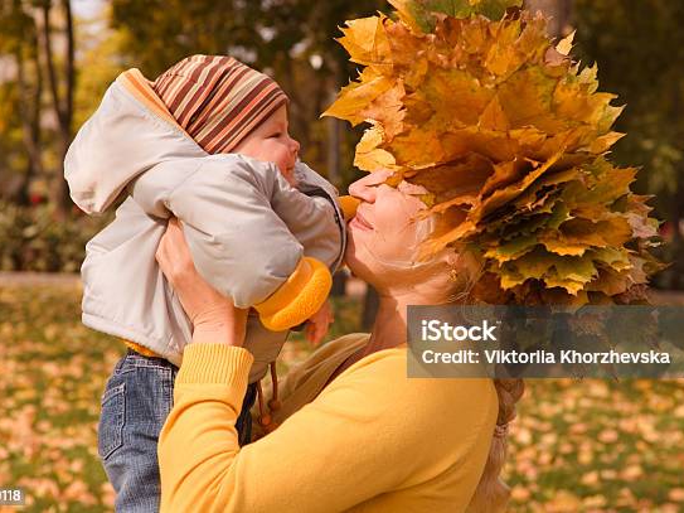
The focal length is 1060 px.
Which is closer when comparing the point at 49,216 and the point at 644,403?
the point at 644,403

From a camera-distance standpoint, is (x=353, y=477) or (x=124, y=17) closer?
(x=353, y=477)

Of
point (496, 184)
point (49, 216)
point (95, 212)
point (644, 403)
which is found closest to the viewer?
point (496, 184)

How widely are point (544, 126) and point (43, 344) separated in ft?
32.7

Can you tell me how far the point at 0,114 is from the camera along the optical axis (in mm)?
27604

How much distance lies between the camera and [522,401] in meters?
8.70

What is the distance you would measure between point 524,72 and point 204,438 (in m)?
0.93

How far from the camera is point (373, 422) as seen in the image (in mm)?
2127

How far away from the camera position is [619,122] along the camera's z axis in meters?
13.5

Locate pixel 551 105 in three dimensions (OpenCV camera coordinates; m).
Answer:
(0.40, -0.29, 2.04)

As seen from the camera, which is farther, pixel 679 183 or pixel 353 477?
pixel 679 183

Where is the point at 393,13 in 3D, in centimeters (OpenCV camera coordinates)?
(11, -53, 230)

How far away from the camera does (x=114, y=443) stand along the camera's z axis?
7.81 feet

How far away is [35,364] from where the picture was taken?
32.9ft

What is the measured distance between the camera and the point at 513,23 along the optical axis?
2.06 metres

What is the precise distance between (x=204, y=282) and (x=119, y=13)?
40.6ft

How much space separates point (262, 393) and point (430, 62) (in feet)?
3.47

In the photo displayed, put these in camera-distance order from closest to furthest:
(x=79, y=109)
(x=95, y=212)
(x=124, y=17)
(x=95, y=212) → (x=124, y=17) → (x=79, y=109)

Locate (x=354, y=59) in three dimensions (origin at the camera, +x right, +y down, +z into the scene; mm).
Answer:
(28, -433, 2336)

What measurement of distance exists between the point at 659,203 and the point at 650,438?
14.3 meters

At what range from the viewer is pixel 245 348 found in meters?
2.33

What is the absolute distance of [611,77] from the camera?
16142 millimetres

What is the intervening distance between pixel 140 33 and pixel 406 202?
12.1 meters
